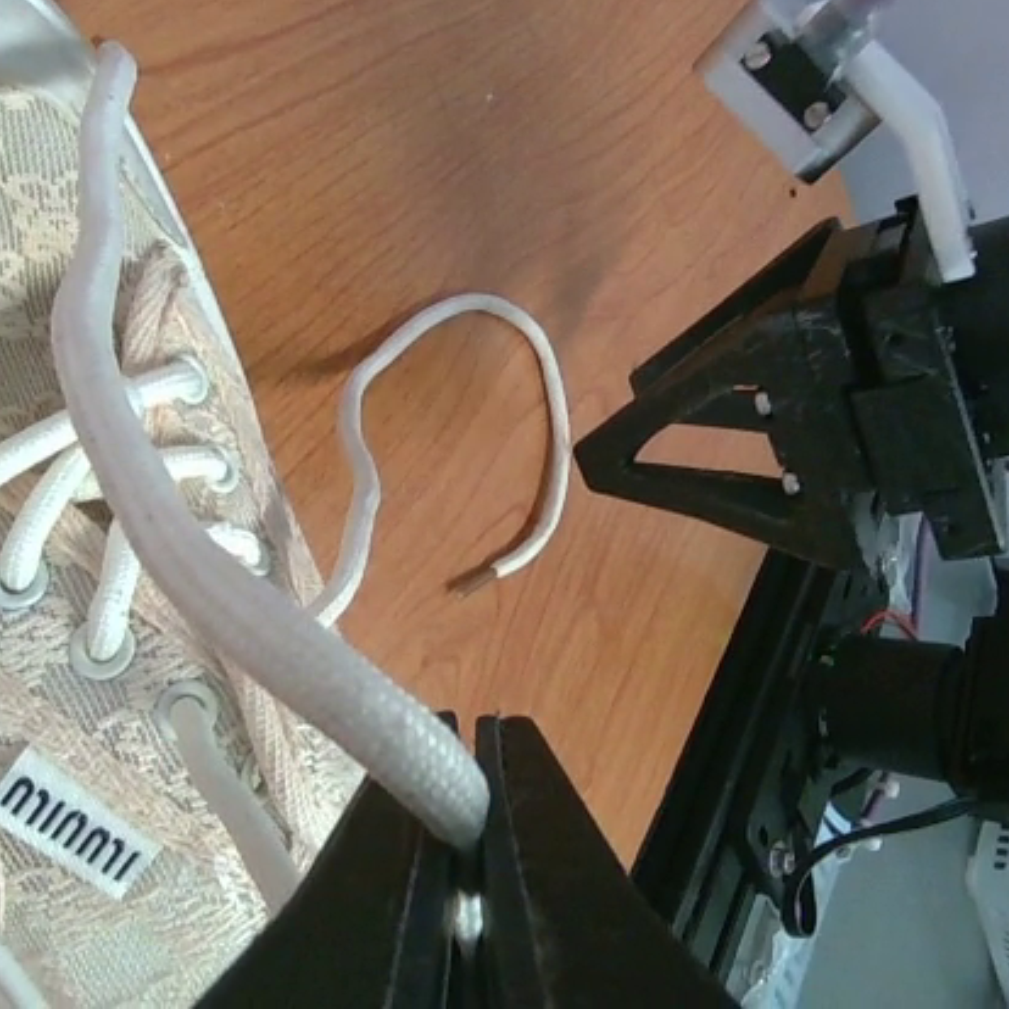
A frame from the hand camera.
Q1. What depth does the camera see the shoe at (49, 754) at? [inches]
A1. Around 5.3in

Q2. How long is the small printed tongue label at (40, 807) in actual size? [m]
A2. Around 0.025m

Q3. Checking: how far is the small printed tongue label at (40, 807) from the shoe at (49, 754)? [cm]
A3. Around 0.7cm

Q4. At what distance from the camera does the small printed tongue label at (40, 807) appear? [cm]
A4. Around 13.4cm

